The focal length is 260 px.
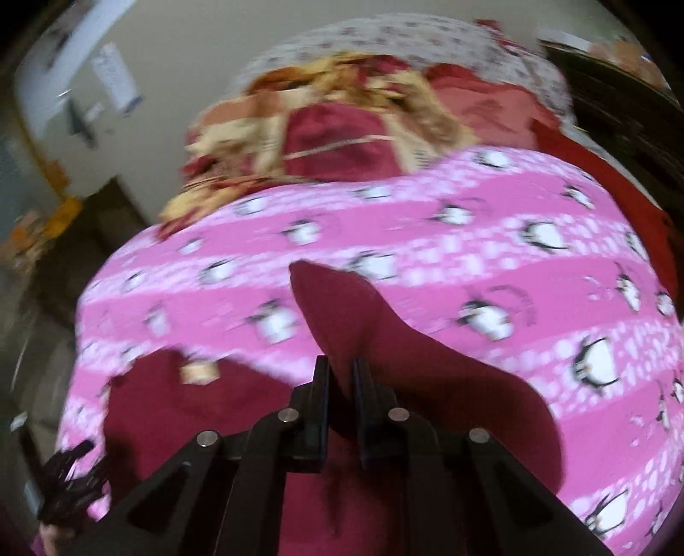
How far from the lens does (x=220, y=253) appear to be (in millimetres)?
339

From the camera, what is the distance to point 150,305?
0.996 ft

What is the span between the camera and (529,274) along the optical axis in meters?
0.19

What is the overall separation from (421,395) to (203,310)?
244mm

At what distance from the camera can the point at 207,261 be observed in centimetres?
32.9

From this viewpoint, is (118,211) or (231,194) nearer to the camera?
(231,194)

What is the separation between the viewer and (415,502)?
4.1 cm

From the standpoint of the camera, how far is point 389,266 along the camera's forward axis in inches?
10.50

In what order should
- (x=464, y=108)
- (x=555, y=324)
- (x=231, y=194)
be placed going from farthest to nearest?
(x=464, y=108), (x=231, y=194), (x=555, y=324)

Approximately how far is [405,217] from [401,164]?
0.983ft

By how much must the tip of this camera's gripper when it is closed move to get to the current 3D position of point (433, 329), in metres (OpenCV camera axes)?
(0.078, -0.008, 0.078)

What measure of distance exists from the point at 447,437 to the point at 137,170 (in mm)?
1869

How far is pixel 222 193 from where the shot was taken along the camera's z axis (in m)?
0.41

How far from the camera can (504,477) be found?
0.04 metres

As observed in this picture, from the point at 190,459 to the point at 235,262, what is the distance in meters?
0.29

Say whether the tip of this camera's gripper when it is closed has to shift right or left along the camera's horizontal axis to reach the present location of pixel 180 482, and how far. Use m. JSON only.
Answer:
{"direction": "left", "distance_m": 0.041}

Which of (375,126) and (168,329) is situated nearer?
(168,329)

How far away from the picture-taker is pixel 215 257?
1.093 ft

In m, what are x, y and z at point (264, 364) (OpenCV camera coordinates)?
(-0.065, 0.062, 0.223)

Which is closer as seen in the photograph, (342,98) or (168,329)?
(168,329)

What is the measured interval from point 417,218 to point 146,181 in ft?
5.65

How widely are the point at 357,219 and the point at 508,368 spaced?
0.24 meters

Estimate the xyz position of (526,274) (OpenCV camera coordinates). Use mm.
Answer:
(170, -19, 192)

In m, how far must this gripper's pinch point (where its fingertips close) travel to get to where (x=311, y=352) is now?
0.09

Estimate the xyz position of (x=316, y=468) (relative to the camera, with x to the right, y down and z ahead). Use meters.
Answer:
(-0.006, 0.049, 0.063)

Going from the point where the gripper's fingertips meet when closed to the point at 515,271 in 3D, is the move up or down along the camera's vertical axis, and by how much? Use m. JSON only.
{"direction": "up", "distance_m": 0.058}

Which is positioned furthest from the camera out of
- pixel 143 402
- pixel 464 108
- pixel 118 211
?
pixel 118 211
